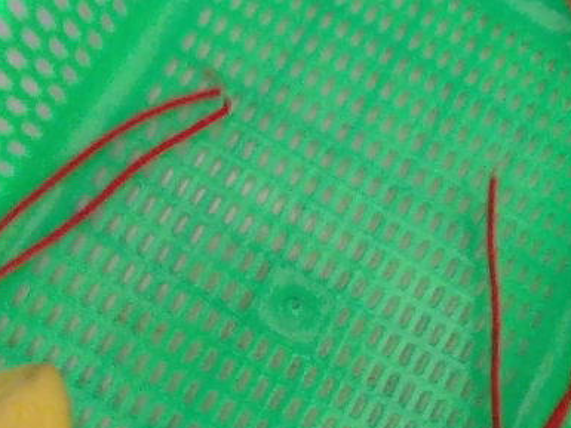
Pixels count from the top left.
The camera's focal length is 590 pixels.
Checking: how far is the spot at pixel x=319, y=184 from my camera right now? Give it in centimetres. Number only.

21.2

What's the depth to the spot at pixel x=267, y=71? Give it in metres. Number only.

0.213

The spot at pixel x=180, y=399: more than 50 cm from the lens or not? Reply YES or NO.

NO

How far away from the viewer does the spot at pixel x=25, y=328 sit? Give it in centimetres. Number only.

19.9

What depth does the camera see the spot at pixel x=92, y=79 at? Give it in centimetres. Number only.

19.9

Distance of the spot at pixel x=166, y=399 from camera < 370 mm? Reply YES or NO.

YES

